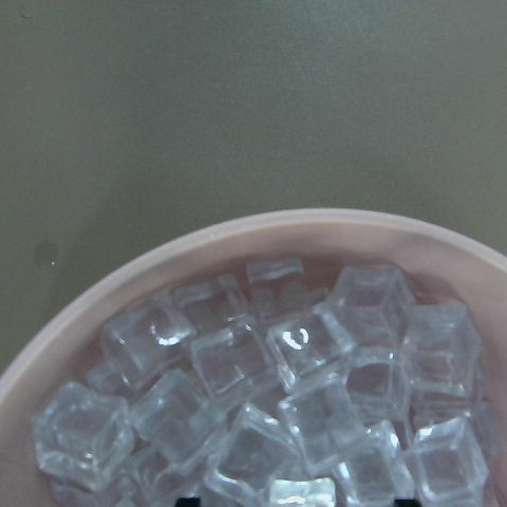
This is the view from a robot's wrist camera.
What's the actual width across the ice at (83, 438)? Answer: Best guess: 3.2 cm.
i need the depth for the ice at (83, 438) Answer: I'd estimate 15.4 cm.
